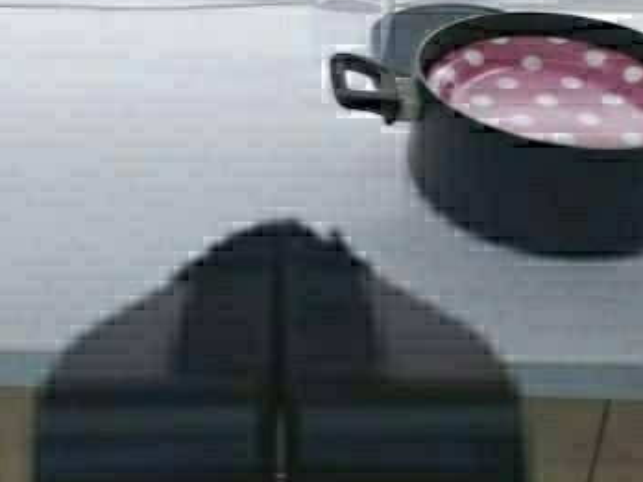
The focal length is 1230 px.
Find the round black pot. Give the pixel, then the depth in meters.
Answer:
(562, 152), 0.827 meters

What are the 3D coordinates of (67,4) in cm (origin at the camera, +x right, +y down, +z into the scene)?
(-25.1, -23.4, 120.1)

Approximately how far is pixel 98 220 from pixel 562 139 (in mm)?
342

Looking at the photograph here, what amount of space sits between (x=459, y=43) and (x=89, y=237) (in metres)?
0.347

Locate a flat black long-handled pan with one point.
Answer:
(442,23)

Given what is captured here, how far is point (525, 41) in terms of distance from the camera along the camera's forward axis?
3.277ft

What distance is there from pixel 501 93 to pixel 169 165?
0.870 ft

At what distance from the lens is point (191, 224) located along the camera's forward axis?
2.892 ft

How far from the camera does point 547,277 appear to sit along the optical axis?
847 millimetres

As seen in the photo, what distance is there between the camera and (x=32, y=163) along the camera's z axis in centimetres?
94.0

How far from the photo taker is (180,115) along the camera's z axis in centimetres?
101.8

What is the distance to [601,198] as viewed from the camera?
843 mm

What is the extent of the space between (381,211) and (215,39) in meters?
0.325

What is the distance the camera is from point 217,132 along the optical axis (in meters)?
0.997

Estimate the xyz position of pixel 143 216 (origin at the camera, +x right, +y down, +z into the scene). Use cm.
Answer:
(-12.9, -1.8, 88.5)

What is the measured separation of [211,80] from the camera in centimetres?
107.7
